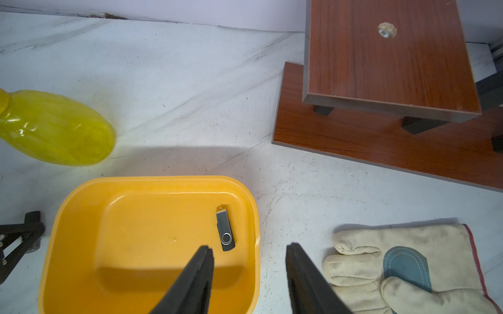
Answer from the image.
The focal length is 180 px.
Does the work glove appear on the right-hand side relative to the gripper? yep
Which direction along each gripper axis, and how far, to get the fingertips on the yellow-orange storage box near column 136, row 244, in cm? left: 17.0 cm; down: 14.3 cm; forward: 11.6 cm
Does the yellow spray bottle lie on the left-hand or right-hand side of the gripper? left
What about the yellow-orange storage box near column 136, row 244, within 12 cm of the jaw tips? nope
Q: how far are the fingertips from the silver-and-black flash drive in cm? about 18.1 cm
